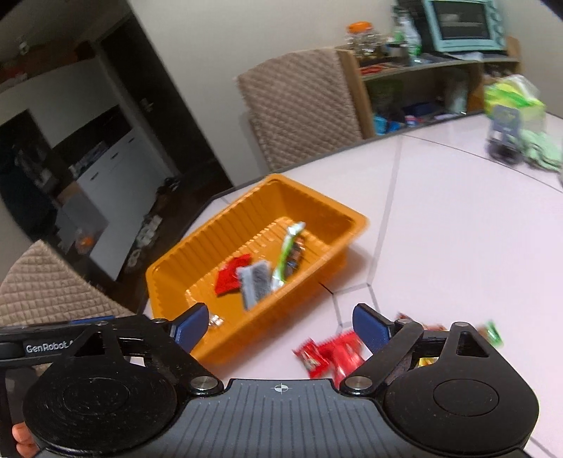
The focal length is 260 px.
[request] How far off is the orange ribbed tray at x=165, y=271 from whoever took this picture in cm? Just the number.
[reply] 39.6
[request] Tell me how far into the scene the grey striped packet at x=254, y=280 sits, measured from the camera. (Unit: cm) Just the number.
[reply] 34.2
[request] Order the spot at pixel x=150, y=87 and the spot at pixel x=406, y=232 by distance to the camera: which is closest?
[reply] spot at pixel x=406, y=232
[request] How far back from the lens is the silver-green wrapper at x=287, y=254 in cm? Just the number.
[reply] 34.4
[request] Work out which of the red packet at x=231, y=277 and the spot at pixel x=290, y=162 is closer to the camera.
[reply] red packet at x=231, y=277
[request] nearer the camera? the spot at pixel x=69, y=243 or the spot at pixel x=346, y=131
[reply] spot at pixel x=346, y=131
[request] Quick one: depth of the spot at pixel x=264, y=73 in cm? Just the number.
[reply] 91.2
